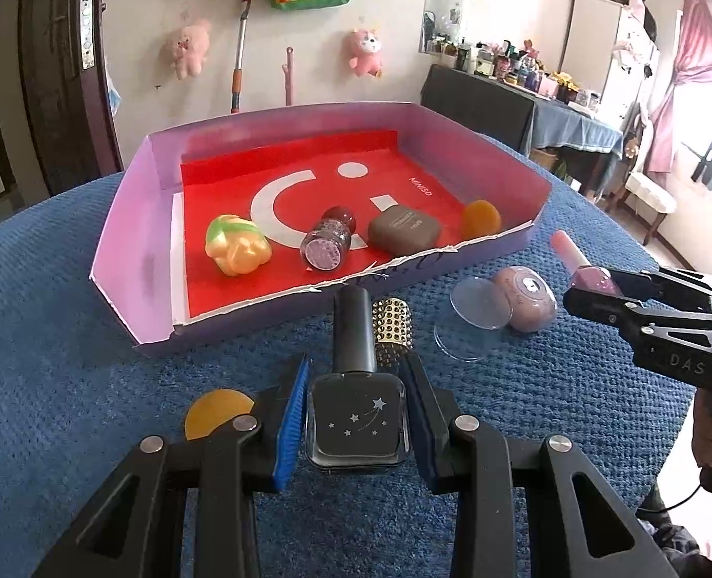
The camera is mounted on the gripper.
So how far away from us is the yellow disc seen at (218,411) in this picture, in cm? Round it. Number only. Answer: 13
From this vantage point, how far off is the gold studded cylinder seen at (392,322), in cm? Round it. Number only. Answer: 16
In this picture, how far from the camera is the brown case seen at (403,232), in cm? Round it. Number only. Answer: 23
Quick one: depth of the black nail polish bottle seen at (357,416), in cm? Round it. Number only. Answer: 10
Which one is closer to the lens, the spot at (342,176) or the purple tray seen at (131,242), in this image? Answer: purple tray seen at (131,242)
How far back from the lens is the glitter bottle seen at (328,242), in cm? Round it. Number only. Answer: 20
